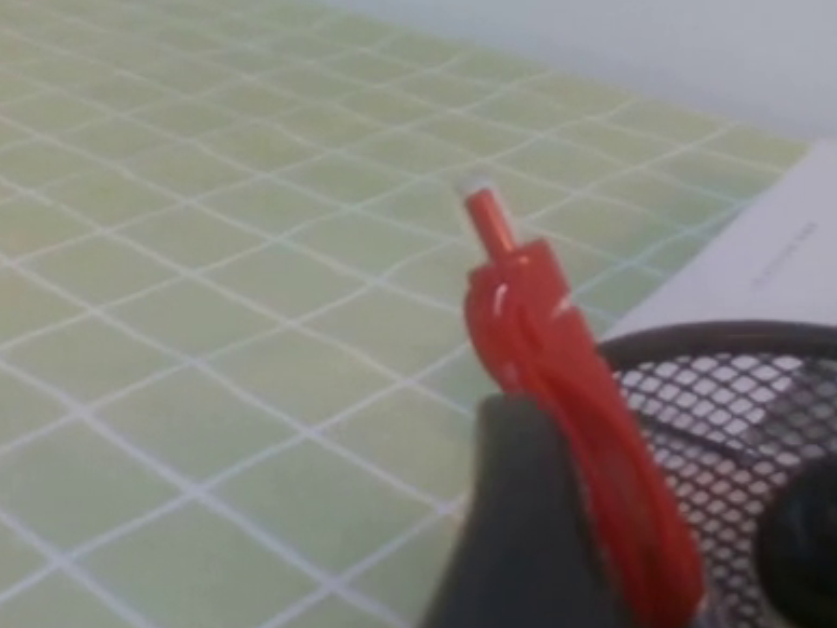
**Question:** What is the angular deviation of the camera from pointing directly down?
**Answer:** approximately 62 deg

